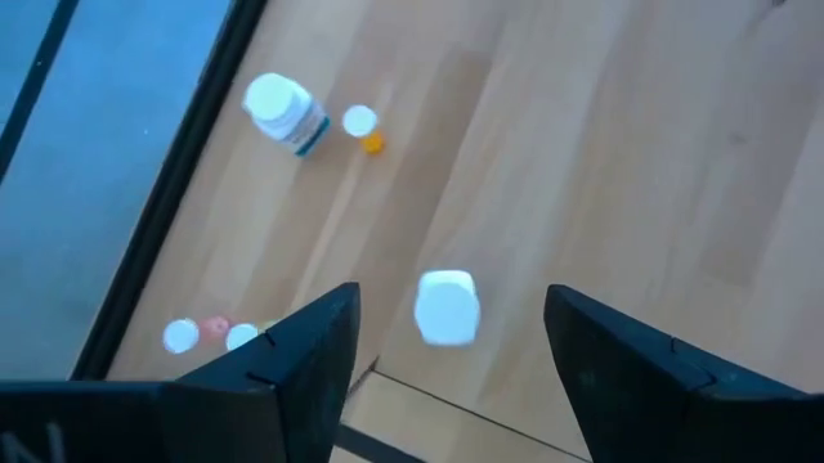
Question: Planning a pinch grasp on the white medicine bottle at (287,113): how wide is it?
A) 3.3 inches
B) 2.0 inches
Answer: B

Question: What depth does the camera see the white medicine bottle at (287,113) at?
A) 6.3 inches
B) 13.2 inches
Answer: B

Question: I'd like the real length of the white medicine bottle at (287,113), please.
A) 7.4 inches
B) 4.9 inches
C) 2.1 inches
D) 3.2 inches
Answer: D

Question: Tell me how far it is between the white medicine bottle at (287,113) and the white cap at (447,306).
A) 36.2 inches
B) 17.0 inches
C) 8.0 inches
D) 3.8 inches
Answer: C

